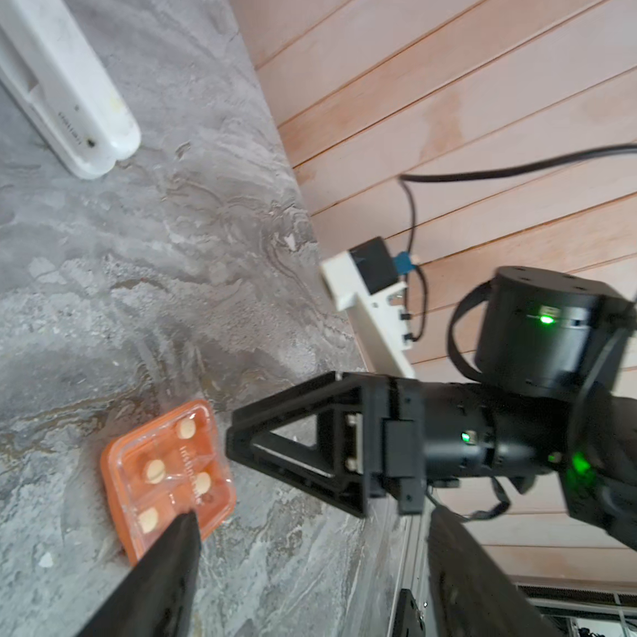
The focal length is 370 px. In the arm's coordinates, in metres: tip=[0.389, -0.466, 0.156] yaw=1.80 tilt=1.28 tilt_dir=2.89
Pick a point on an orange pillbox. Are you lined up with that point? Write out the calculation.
Orange pillbox: at (169, 479)
Going straight down, the gripper lands at: (47, 536)
Offset right in the image ≈ 0.048 m
Offset up in the image ≈ 0.027 m
Image right, in the arm's axes = (cos(yaw), sin(yaw)) = (cos(1.80), sin(1.80)) = (-0.227, 0.974)
Image up, in the arm's axes = (-sin(yaw), cos(yaw)) = (-0.974, -0.227)
Move = offset right * image right + offset up * image up = 0.048 * (-0.227, 0.974) + 0.027 * (-0.974, -0.227) = (-0.037, 0.041) m
Goal = tip + move = (0.389, -0.466) + (-0.037, 0.041) = (0.352, -0.425) m
Length of the move = sqrt((-0.037)^2 + 0.041^2) = 0.055 m
Lined up (within 0.02 m)? 0.055 >= 0.02, so no
